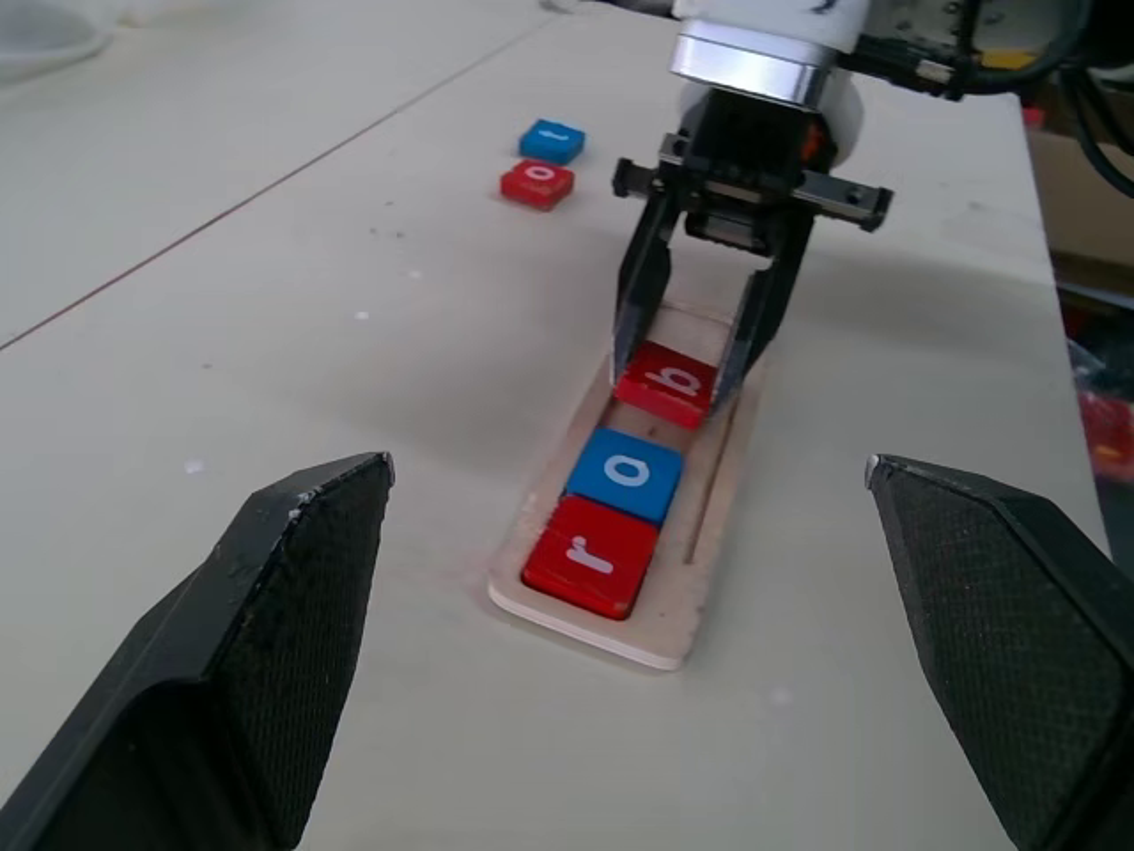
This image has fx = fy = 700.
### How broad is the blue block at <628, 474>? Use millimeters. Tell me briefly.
To grasp the blue block at <628, 474>, the gripper must open about 31 millimeters.

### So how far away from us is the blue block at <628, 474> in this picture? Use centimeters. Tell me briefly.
From the viewpoint of this photo, the blue block at <628, 474> is 22.1 centimeters away.

